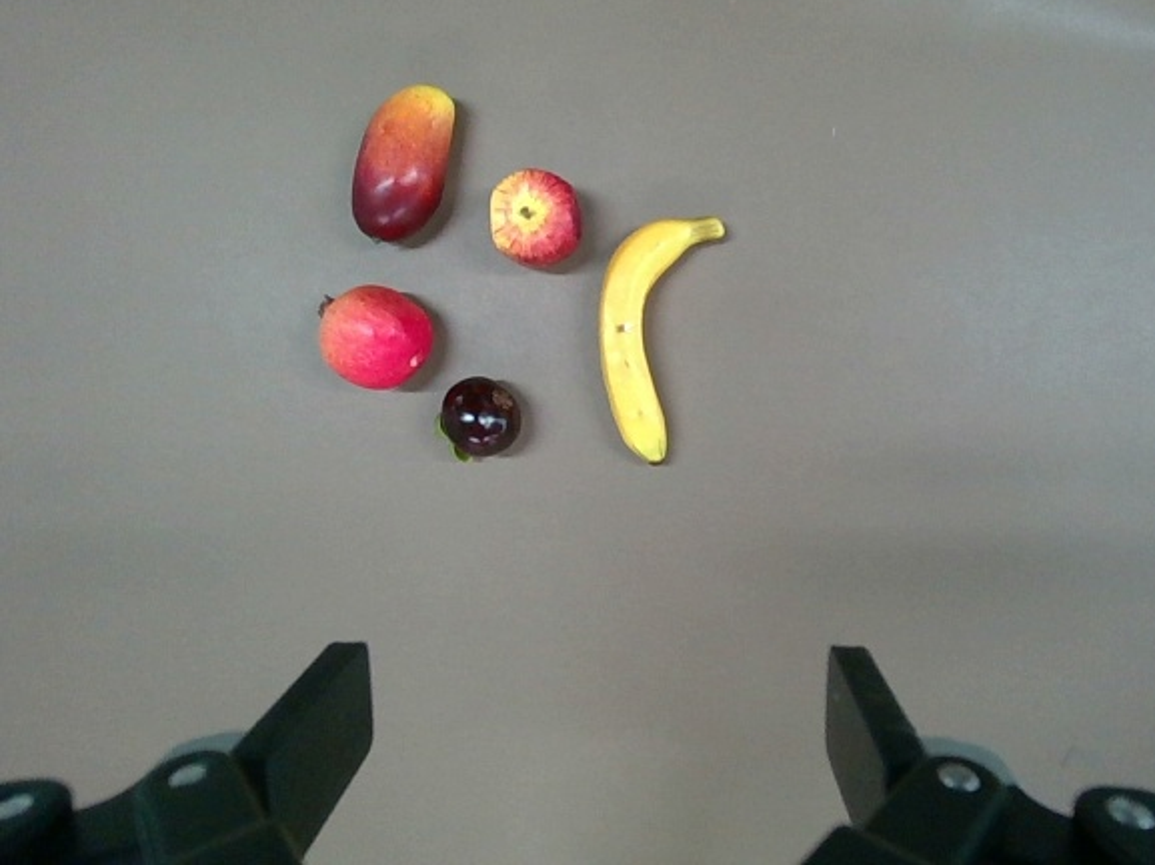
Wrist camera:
The answer for where the dark fruit seen at 477,419 is vertically in the image relative to the apple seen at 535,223 is down.
Vertical direction of the dark fruit seen at 477,419 from the banana in the frame: down
With the dark fruit seen at 477,419 as the reference, the banana lies to the right in the picture.
direction to move the banana to reach the plain pinkish-red round fruit seen at 375,333, left or right: left
To get the plain pinkish-red round fruit seen at 375,333 to the position of the apple seen at 535,223, move it in camera terms 11.6 centimeters right, 7.8 centimeters up and 0.5 centimeters back.
